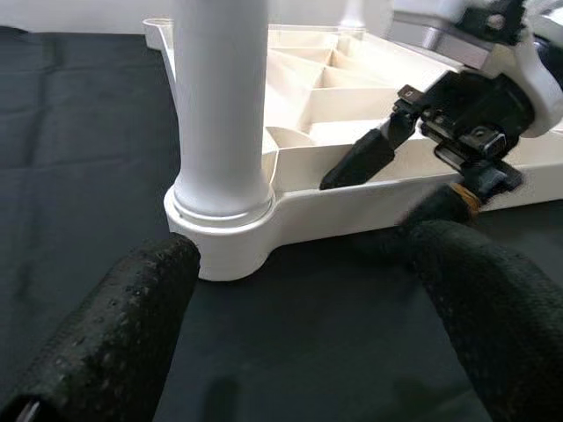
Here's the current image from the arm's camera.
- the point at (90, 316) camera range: 6.0cm.
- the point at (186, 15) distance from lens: 12.8cm.
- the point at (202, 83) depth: 14.1cm.
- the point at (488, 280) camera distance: 7.2cm.
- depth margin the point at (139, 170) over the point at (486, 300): 21.1cm.
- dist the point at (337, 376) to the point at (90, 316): 13.3cm.
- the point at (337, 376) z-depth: 16.5cm.
